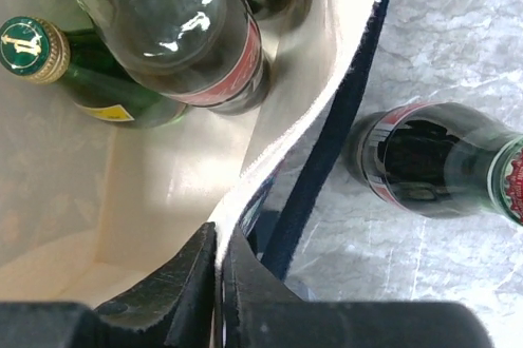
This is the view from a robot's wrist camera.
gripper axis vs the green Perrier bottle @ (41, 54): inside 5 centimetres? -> no
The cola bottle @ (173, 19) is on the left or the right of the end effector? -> left
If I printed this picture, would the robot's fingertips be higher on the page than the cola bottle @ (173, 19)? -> no
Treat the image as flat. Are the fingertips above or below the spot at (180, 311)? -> above
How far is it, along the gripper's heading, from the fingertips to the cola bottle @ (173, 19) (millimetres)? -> about 59 millimetres
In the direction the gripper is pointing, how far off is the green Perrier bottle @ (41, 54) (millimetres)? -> about 72 millimetres
